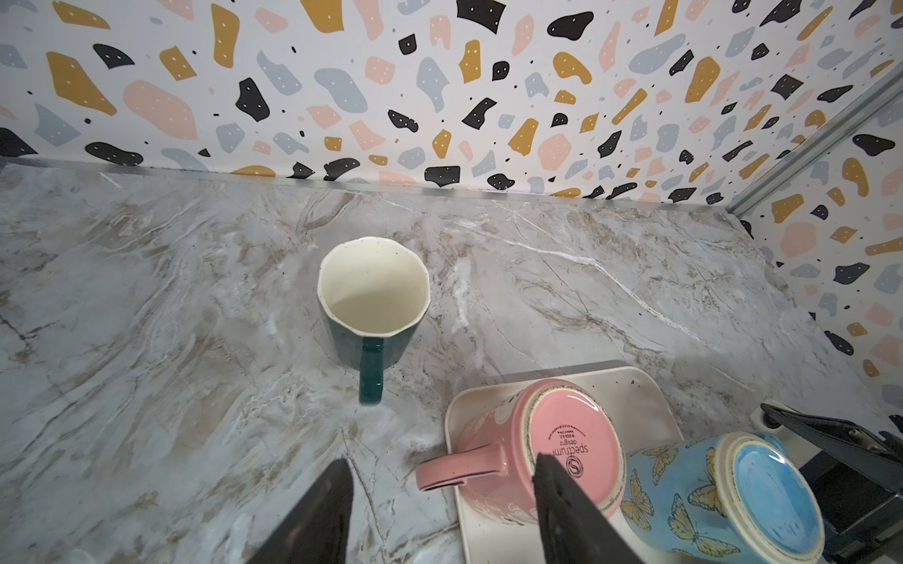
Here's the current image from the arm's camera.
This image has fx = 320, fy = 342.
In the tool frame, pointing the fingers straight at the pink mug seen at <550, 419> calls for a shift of 7.2 centimetres to the right and 7.7 centimetres down.
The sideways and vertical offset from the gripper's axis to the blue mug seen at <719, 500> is 19.8 centimetres to the right and 13.6 centimetres down.
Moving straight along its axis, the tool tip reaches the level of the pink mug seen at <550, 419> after 9.3 centimetres.
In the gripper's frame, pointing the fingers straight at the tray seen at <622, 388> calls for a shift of 21.4 centimetres to the right and 17.4 centimetres down.
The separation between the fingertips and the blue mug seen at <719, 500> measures 25.3 centimetres.
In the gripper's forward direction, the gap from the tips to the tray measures 22.7 centimetres.
